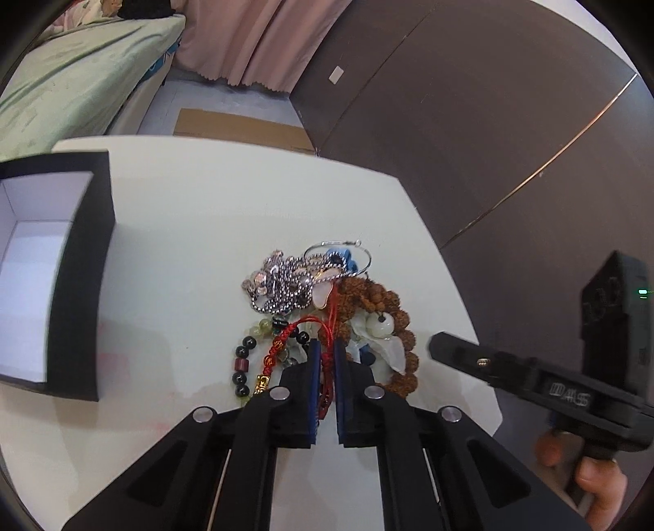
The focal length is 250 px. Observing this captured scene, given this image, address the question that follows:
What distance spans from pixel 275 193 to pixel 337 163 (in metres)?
0.119

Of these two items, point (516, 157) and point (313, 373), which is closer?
point (313, 373)

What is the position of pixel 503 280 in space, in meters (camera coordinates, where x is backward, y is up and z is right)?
(-0.500, 0.000, 0.428)

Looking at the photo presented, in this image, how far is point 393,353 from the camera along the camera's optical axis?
16.2 centimetres

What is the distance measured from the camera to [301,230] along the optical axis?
20.2 cm

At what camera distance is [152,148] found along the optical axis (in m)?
0.160

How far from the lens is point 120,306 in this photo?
0.105 metres

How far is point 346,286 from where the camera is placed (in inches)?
6.20

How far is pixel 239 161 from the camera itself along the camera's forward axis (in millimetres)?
205

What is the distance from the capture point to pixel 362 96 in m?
0.829

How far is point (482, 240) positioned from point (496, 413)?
45.7 cm

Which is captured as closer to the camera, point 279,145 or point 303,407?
point 303,407

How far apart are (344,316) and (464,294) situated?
565 millimetres

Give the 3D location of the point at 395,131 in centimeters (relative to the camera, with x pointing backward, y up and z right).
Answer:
(-73.2, 51.0, 23.3)

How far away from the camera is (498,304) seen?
513 mm

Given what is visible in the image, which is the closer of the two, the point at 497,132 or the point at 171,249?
the point at 171,249

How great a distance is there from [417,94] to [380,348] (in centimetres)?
84.9
